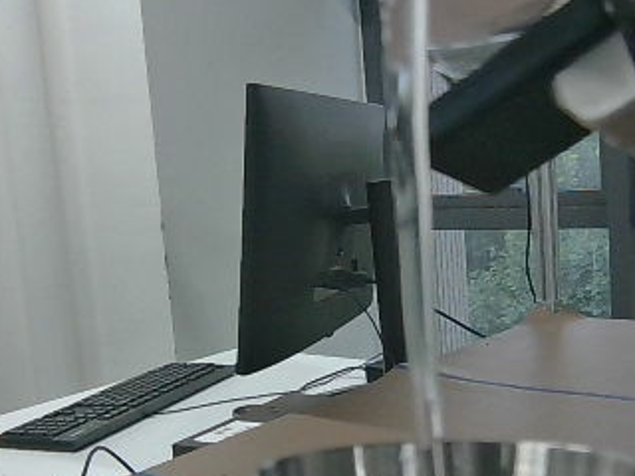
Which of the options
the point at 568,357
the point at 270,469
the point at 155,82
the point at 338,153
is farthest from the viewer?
the point at 155,82

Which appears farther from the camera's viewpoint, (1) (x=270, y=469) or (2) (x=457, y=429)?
(2) (x=457, y=429)

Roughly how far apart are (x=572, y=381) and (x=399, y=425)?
238 mm

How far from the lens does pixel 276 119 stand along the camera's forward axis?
1022mm

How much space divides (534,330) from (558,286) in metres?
0.112

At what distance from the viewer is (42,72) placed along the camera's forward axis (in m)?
2.625

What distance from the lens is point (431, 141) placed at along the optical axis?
15.9 cm

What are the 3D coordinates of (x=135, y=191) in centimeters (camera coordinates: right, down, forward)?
(-48.5, -12.3, 252.1)

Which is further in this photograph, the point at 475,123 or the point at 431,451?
the point at 431,451

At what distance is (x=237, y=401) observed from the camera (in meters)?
1.446

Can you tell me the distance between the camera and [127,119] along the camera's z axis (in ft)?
8.244

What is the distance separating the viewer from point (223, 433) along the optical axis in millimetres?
1044

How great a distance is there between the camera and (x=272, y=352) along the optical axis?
3.516ft

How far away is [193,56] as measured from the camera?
260.7 cm

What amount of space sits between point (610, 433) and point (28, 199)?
208.4 centimetres

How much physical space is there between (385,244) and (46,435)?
53.6 cm

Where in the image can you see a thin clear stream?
[425,221]

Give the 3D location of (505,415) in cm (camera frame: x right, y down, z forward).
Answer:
(18.7, 17.7, 90.2)
